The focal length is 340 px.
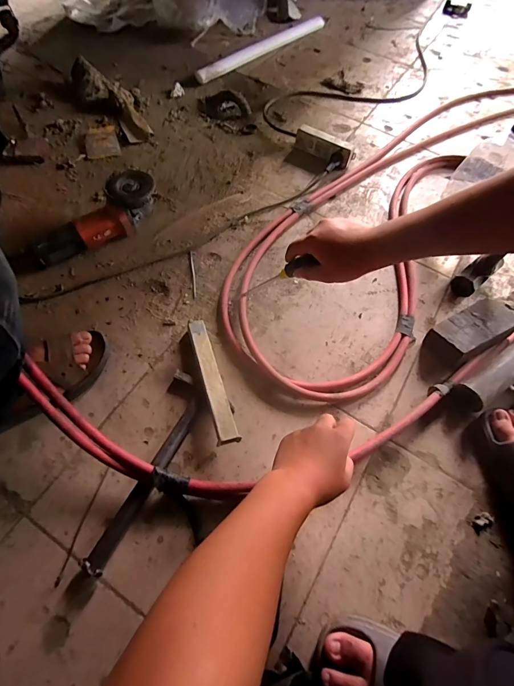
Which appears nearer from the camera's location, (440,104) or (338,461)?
(338,461)

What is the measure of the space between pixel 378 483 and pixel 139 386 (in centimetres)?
42.6

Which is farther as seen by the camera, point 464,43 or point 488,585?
point 464,43

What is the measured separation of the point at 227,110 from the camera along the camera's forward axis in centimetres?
100.4

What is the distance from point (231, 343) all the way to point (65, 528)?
1.225 ft

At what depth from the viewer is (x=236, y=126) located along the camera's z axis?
37.22 inches

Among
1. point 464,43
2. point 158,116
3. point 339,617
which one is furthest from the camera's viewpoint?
point 464,43

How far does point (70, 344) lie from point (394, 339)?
582 millimetres

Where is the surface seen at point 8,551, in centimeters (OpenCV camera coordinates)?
(-33.9, 28.5, 47.0)

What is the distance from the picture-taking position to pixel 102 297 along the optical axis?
665mm

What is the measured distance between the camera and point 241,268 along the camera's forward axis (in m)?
0.720

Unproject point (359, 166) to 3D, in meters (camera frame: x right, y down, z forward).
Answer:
(0.256, -0.442, 0.861)

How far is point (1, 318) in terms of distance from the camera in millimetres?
269

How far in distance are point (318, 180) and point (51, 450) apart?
0.799 m

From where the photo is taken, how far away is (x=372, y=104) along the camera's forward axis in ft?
3.337

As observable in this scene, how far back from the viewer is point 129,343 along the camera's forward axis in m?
0.626

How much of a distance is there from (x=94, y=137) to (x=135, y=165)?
133 millimetres

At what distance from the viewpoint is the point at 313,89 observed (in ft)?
3.393

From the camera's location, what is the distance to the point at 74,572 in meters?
0.451

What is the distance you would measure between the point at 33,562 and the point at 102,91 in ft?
3.628

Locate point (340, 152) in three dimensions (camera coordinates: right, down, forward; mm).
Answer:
(204, -464, 839)

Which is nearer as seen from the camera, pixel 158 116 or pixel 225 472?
pixel 225 472

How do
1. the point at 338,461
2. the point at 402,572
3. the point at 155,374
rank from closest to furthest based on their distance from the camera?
the point at 338,461, the point at 402,572, the point at 155,374
